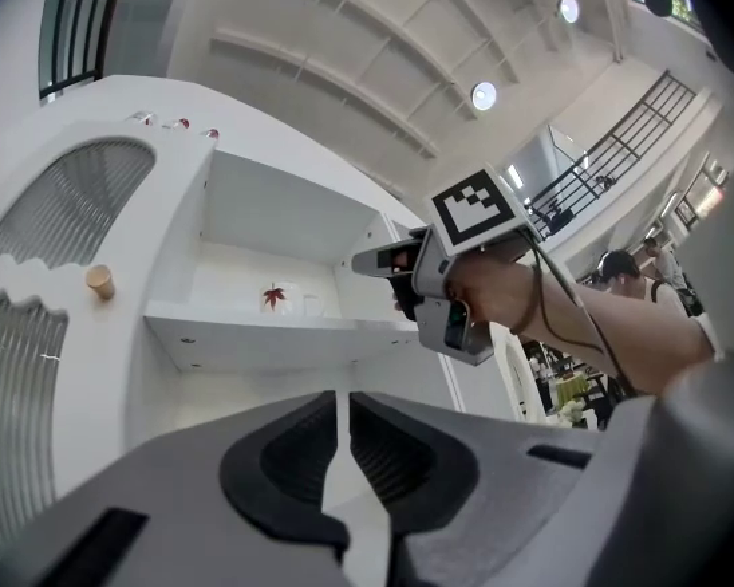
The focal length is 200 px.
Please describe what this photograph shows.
A gripper with dark jaws faces a white cabinet with open shelves and ribbed door panels, while an arm with a second gripper bearing a black-and-white marker extends from the right, in a high-ceilinged room with a railed upper level and people in the background.
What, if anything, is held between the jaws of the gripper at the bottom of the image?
Nothing; the jaws are empty.
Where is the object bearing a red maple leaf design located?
On a shelf of the white cabinet.
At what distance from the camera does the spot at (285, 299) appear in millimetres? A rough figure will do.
294 millimeters
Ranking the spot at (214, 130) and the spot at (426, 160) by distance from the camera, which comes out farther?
The spot at (426, 160)
